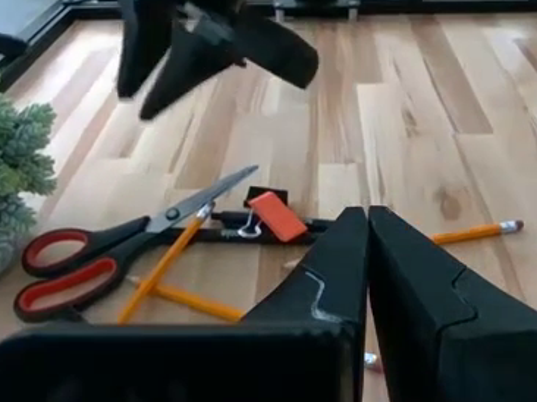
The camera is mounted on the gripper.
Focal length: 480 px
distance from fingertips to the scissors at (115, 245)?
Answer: 29.6 cm.
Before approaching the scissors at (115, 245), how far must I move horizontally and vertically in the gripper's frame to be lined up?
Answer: 17.0 cm left and 13.0 cm down.
